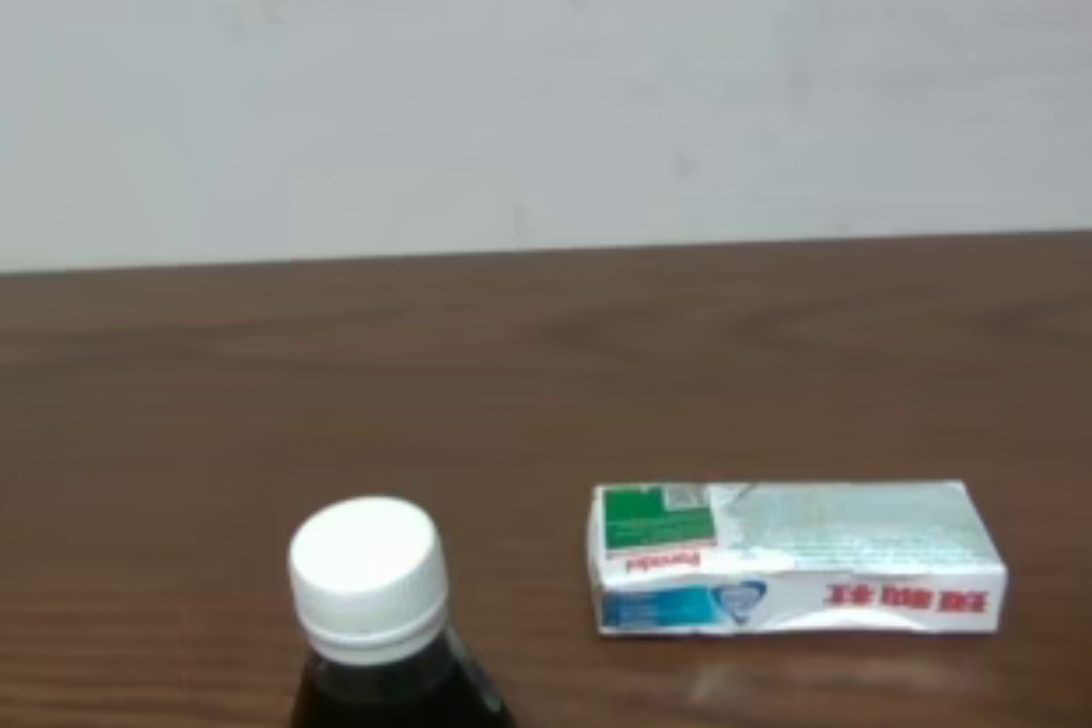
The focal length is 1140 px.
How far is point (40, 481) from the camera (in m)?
0.454
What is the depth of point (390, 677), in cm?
22.7
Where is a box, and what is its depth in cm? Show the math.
Location: (719, 558)
Edges: (589, 558), (999, 558)
Size in the image = 999 − 589 = 410 px
Physical size ≈ 11.9 cm
Depth = focal length × physical size / size in the image = 1140 × 11.9 / 410 = 33.1 cm
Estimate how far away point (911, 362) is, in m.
0.482
